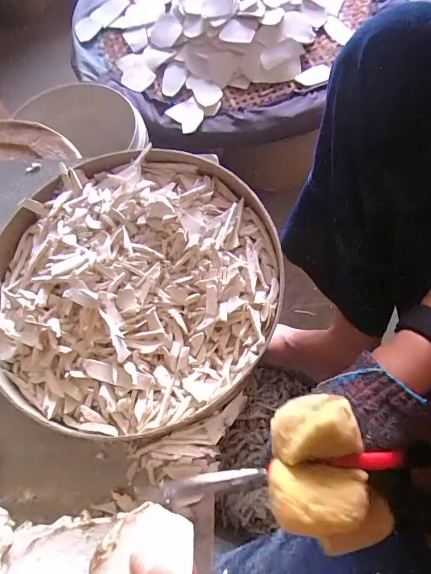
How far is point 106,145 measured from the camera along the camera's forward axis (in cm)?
81.7

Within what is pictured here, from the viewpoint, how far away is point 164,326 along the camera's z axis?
0.378 meters

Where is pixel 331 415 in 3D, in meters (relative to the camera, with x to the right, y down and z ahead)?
(0.074, 0.081, 0.238)

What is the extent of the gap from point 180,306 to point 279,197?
2.487 ft

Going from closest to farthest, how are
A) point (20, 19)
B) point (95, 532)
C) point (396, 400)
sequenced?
point (396, 400)
point (95, 532)
point (20, 19)

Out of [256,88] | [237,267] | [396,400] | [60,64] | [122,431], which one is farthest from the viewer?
[60,64]

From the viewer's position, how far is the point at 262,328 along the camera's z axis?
1.181 ft

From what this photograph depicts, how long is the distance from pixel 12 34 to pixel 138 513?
142.4cm

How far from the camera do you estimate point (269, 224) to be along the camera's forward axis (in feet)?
1.268

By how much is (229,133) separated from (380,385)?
662 mm

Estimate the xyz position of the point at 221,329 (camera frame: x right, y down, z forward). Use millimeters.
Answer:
(7, 42, 379)

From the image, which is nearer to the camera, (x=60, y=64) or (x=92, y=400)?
(x=92, y=400)

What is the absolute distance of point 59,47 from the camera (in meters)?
1.188

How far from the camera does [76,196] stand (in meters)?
0.423

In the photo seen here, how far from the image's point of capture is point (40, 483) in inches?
14.04

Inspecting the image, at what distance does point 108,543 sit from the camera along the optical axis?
26.4 cm

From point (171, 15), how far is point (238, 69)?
0.846ft

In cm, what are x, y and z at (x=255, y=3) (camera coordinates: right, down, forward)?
(8.6, -60.4, 75.2)

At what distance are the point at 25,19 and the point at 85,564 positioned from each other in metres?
1.384

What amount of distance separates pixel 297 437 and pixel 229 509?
1.606 feet

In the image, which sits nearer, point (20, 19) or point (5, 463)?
point (5, 463)

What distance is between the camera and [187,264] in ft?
1.278

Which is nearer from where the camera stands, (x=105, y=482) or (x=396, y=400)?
(x=396, y=400)
